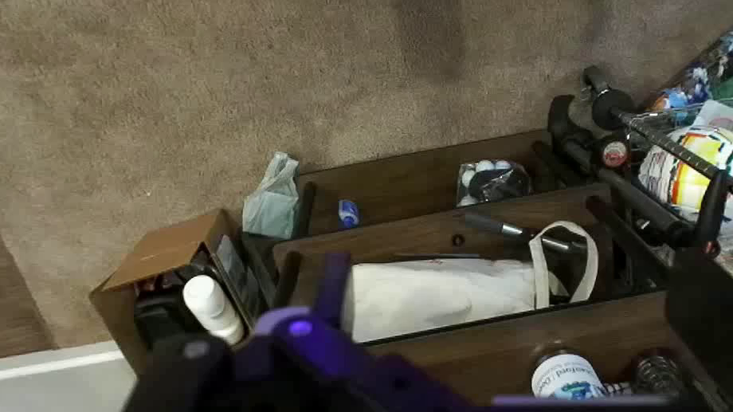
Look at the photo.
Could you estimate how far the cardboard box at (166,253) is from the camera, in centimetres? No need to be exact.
132
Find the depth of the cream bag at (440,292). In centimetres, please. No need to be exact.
96
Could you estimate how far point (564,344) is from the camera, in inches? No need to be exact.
28
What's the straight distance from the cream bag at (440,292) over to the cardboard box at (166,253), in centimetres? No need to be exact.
67
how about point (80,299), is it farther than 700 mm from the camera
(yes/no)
yes
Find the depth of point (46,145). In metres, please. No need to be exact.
1.45
